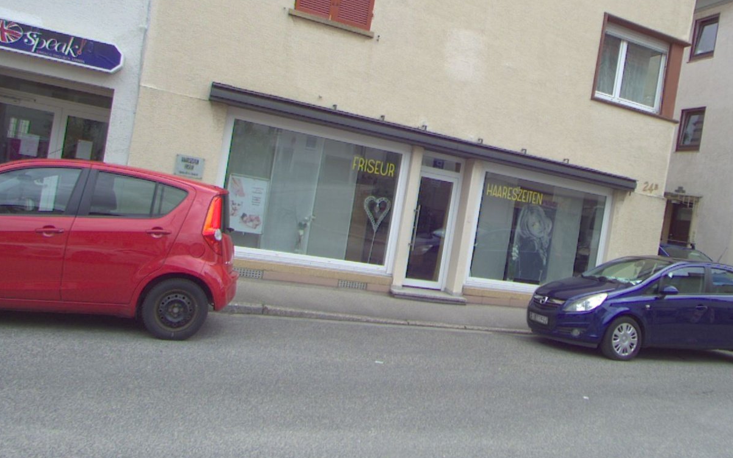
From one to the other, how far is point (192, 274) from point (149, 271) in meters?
0.38

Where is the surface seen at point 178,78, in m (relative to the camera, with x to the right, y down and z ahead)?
(-2.75, -2.17, 9.39)

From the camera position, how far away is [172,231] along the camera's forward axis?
241 inches

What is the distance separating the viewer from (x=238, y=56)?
31.5 ft

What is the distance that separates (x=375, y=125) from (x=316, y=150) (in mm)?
1115

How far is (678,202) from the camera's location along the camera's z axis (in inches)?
711

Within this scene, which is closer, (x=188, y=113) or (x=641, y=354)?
(x=641, y=354)

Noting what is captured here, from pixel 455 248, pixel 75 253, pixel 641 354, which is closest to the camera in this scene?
pixel 75 253

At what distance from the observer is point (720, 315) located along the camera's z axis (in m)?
8.06

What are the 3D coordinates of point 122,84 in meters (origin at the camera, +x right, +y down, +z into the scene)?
(-3.48, -2.01, 9.21)

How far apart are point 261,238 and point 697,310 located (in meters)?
6.78

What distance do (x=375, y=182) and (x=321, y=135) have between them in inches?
118

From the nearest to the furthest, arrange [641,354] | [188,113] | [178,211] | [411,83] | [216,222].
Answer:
[216,222], [178,211], [641,354], [188,113], [411,83]

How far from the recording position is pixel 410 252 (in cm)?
1096

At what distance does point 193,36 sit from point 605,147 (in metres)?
7.74

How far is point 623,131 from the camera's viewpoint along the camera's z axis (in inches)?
456

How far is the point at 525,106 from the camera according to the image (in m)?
11.0

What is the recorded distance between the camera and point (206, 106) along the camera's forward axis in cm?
950

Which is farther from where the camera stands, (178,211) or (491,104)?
(491,104)

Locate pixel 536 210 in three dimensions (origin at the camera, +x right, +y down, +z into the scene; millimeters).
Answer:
(3366, -363, 11606)

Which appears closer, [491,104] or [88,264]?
[88,264]

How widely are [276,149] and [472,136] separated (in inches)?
135

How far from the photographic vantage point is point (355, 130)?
32.5ft
